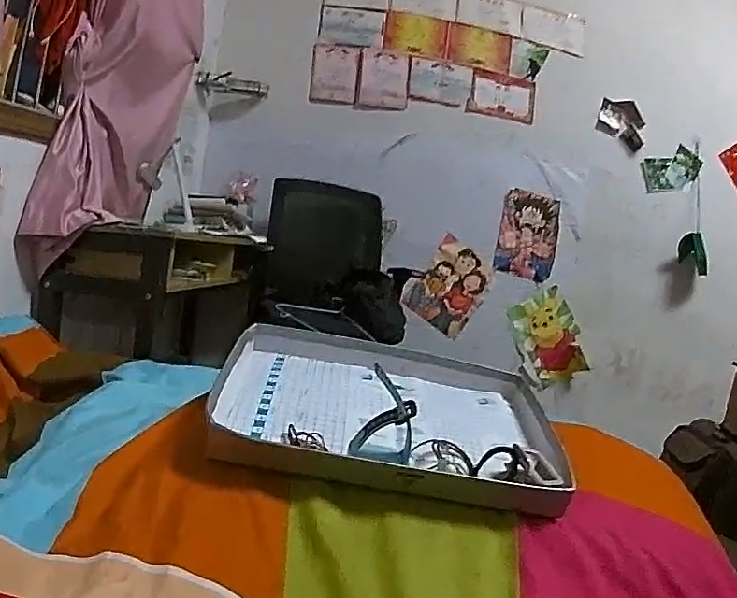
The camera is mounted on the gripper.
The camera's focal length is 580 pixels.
does the camera sit more than 0.7 meters from point (x=21, y=280)
True or false? -> true
Between point (x=587, y=493) and point (x=495, y=291), which is nearer the lens? -> point (x=587, y=493)
Say the depth of point (x=302, y=275). -> around 2.08 meters
For this image, determine the depth of point (x=332, y=298). -> around 2.00 meters
Tell me the distance from the viewpoint to point (x=49, y=217). -> around 1.24 meters
